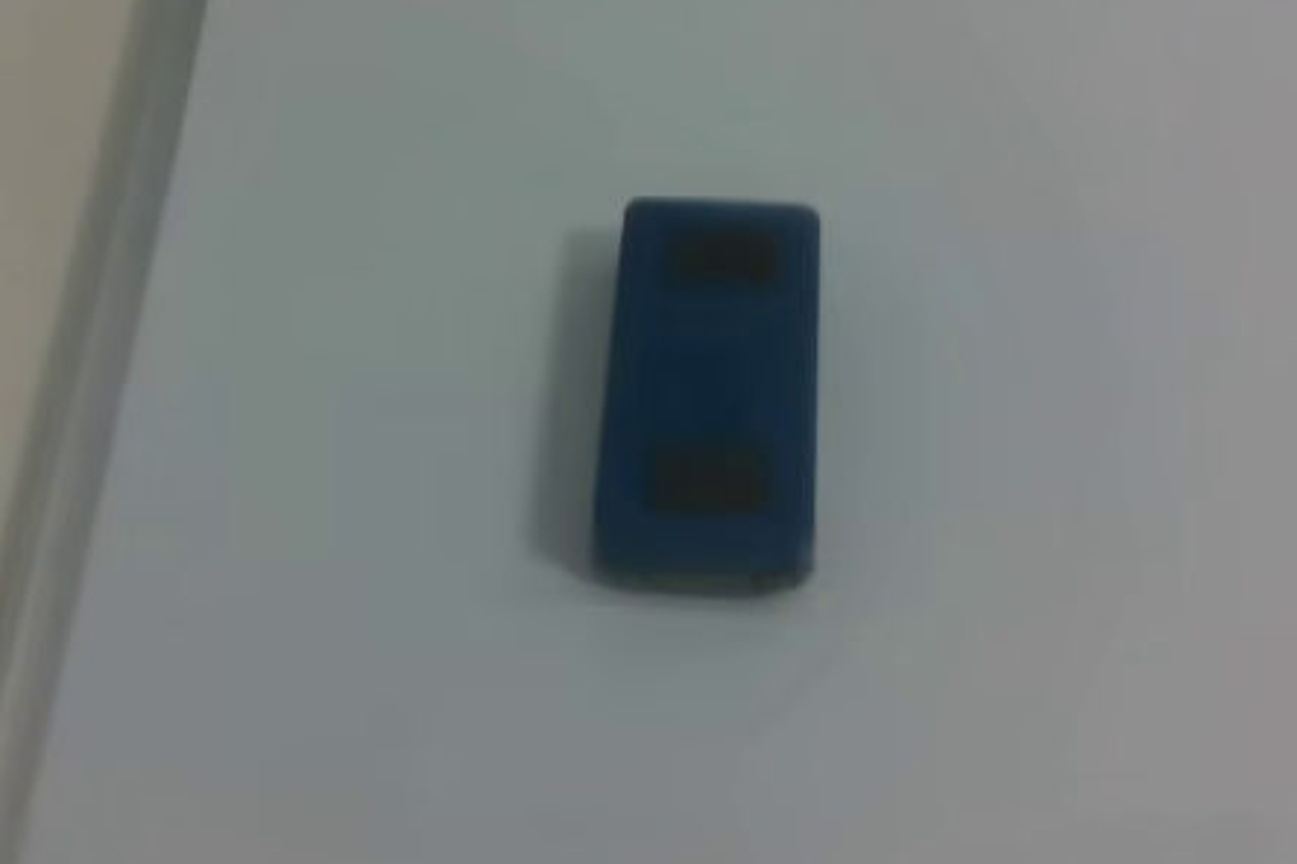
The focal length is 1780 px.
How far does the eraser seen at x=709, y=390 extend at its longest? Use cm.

10.9 cm

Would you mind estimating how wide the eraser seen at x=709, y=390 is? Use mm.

54 mm

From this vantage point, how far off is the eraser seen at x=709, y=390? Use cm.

46.1 cm

